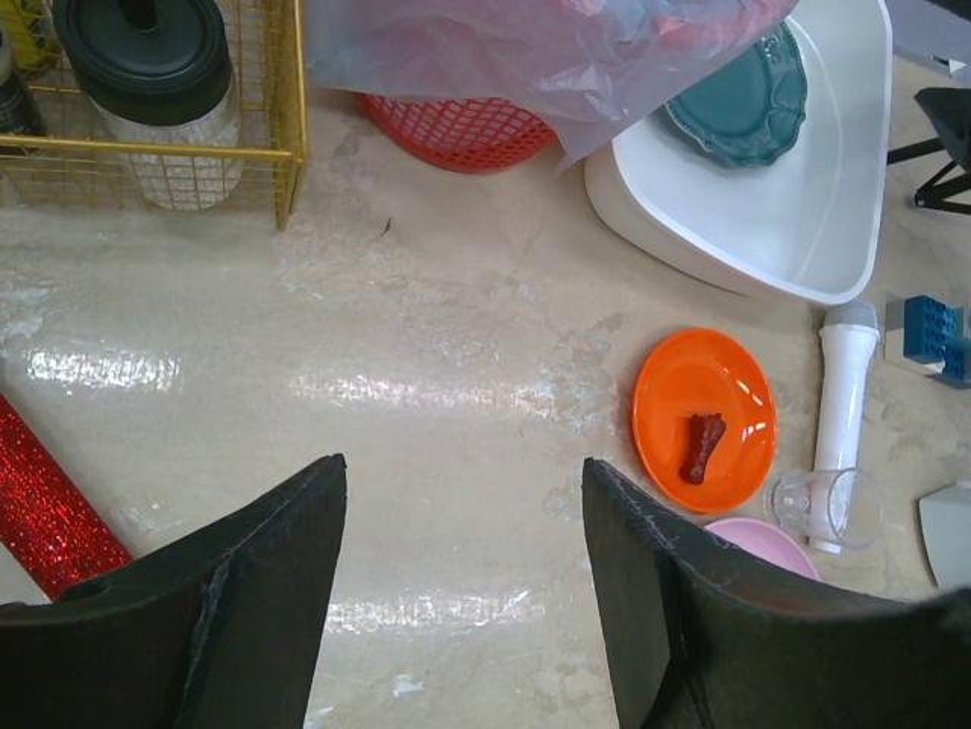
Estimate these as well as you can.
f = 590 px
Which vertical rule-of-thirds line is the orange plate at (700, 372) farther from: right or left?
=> Left.
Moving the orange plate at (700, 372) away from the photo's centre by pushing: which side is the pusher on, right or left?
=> Left.
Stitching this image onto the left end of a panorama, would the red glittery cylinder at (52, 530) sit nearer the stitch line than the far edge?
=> No.
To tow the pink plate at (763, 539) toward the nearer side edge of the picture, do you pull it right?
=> Yes.
